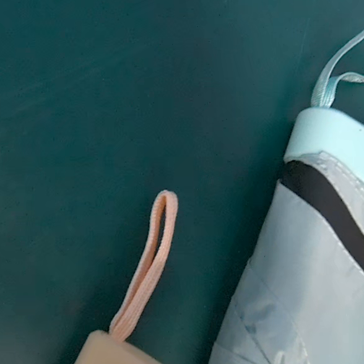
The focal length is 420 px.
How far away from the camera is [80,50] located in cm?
15.2

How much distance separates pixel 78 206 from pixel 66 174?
0.039 ft

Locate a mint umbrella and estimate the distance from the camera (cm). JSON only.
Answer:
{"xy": [299, 315], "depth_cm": 15.0}

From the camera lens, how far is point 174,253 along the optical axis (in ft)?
0.547

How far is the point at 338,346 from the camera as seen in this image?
0.158m

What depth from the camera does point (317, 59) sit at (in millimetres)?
195

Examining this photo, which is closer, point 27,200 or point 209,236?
point 27,200

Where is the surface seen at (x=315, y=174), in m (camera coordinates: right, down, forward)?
(0.052, -0.002, 0.161)

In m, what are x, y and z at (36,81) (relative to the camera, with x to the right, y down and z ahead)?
(-0.051, -0.033, 0.147)

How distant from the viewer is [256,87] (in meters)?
0.182

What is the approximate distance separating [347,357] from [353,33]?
0.460ft

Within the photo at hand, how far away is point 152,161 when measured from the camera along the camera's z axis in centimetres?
16.3

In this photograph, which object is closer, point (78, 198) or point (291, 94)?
point (78, 198)

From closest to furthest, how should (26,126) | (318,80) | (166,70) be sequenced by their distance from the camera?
(26,126)
(166,70)
(318,80)

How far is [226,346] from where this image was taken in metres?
0.157

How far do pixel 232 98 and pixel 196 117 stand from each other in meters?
0.019

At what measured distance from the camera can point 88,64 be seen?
15.4 centimetres

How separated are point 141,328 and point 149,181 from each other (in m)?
0.054
